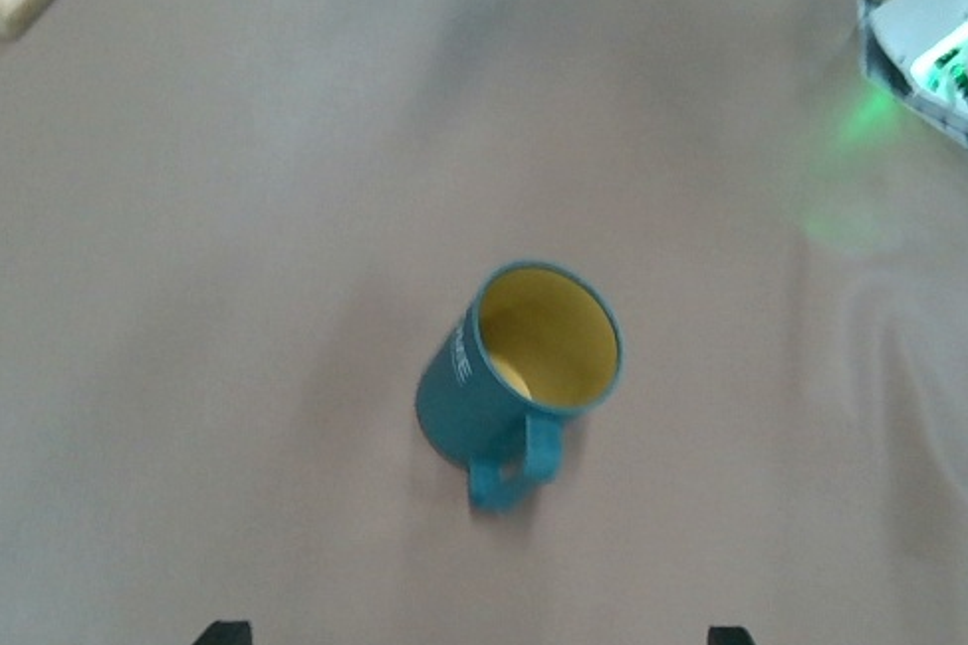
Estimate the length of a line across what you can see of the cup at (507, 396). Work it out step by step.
Actual span ≈ 11.5 cm
Endpoints: (462, 464), (583, 283)
Span in pixels = √((583 − 462)² + (464 − 283)²) = 218 px
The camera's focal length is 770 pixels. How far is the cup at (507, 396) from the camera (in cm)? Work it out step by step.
Distance from the camera = focal length × actual span ÷ span in pixels = 770 × 11.5 ÷ 218 = 40.6 cm
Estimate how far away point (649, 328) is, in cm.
53.3
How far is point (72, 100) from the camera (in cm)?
42.1
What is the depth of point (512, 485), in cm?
38.6
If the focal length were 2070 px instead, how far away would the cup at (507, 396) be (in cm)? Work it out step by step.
Distance from the camera = focal length × actual span ÷ span in pixels = 2070 × 11.5 ÷ 218 = 109.2 cm
